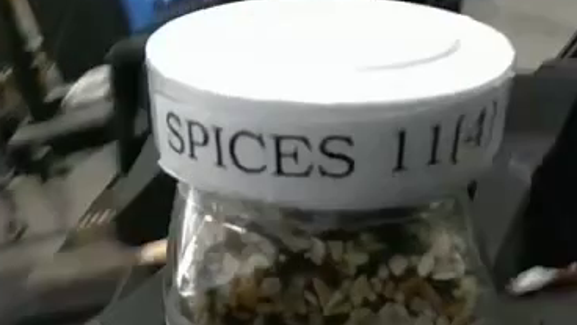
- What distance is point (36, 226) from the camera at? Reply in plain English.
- Along the camera's viewing axis, point (36, 226) is 125.6in out.
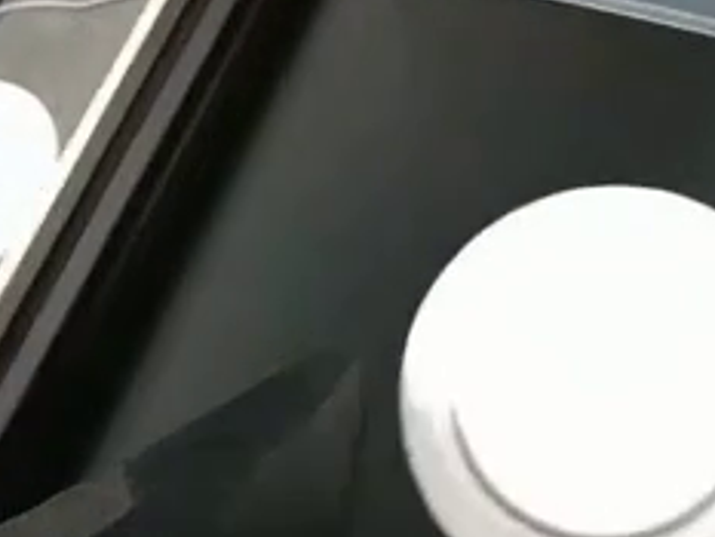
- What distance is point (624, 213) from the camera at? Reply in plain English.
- Along the camera's viewing axis, point (624, 213) is 4.2in out.
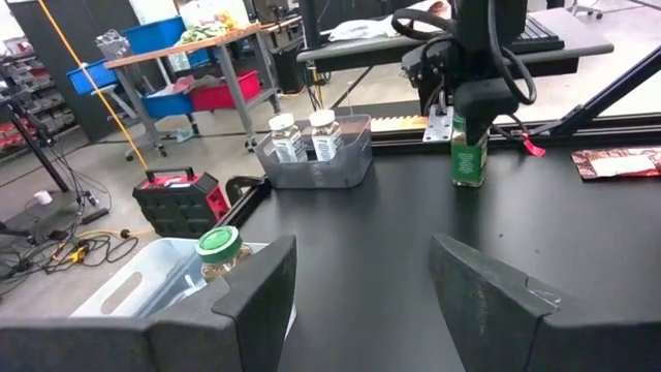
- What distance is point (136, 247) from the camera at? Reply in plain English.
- Along the camera's viewing axis, point (136, 247) is 86.3in out.
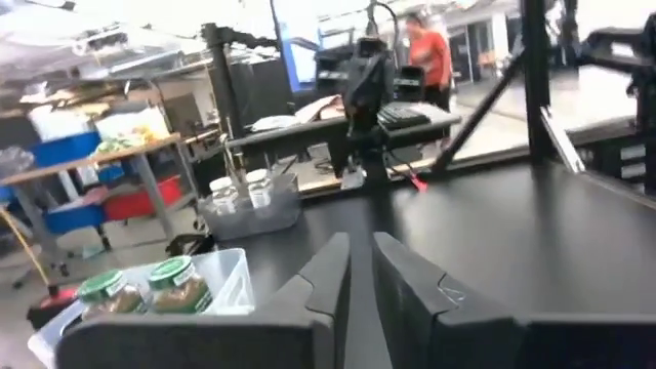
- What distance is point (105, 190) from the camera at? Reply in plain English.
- Along the camera's viewing axis, point (105, 190) is 127.8in out.
